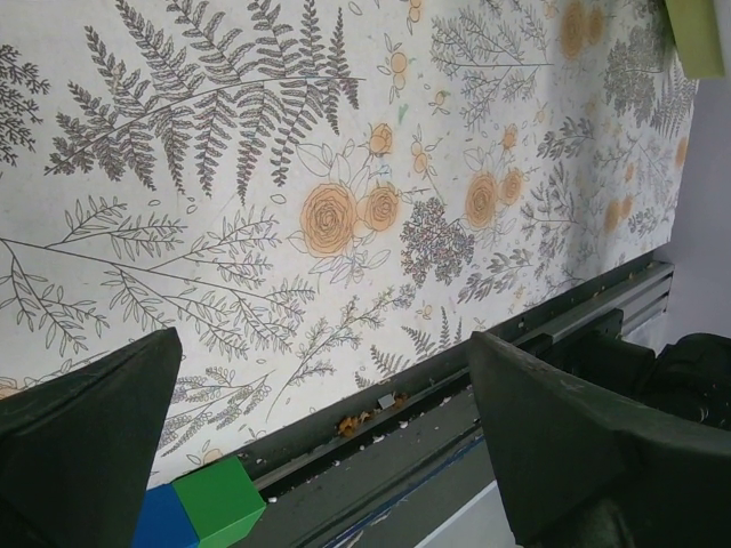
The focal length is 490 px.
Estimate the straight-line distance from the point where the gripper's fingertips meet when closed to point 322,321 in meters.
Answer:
0.131

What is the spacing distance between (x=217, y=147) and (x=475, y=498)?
394 millimetres

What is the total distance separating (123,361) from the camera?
108 mm

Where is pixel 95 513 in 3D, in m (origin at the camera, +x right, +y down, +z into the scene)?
(-0.053, 0.047, 0.092)

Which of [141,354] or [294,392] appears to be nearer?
[141,354]

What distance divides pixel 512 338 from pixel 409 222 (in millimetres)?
213

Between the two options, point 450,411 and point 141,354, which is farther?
point 450,411

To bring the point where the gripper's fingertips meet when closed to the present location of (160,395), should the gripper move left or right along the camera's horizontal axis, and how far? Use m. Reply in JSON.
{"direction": "left", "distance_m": 0.042}

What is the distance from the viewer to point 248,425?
256 mm

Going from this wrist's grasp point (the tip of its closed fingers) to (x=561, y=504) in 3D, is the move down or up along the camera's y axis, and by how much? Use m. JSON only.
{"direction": "down", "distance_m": 0.023}

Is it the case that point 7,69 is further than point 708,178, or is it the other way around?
point 708,178

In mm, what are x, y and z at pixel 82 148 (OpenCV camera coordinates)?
(-105, -47, 174)

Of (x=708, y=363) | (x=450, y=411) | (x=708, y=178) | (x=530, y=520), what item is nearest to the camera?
(x=530, y=520)

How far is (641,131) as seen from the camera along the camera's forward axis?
563mm

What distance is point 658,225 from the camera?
67.5 centimetres

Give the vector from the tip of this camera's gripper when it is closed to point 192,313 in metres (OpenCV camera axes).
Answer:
(-0.066, -0.002, 0.071)

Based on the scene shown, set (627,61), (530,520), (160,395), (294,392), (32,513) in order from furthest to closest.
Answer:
1. (627,61)
2. (294,392)
3. (160,395)
4. (530,520)
5. (32,513)

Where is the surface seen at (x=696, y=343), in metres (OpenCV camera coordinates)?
(0.310, 0.065, 0.482)

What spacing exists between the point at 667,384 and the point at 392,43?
0.398 m

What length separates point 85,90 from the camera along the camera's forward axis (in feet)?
0.561

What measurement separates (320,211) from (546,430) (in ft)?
0.607

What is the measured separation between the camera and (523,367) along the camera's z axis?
0.112m

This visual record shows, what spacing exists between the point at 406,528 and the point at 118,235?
314 mm

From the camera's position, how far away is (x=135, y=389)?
0.364 ft

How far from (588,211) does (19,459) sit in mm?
525

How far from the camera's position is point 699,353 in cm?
47.0

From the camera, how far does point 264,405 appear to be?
0.261 m
